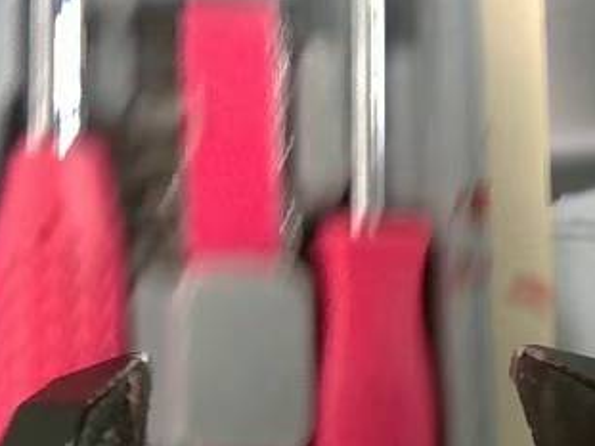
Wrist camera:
Find the distance between point x=104, y=4 and the camera. (Unit: centimeters) Leave out the unit.
12.2
What's the distance to point x=142, y=358 from the camera position, in centimeters? Leave out the unit.
10.6
How far away from the viewer does point x=108, y=429 sit, in centimeters? Leave out the unit.
7.9
Report the depth value at point x=561, y=408. (Unit: centimeters) Leave out the unit.
9.0
How far is point x=561, y=408 to point x=108, y=429, in centimeters? Leave out the unit.
5.3
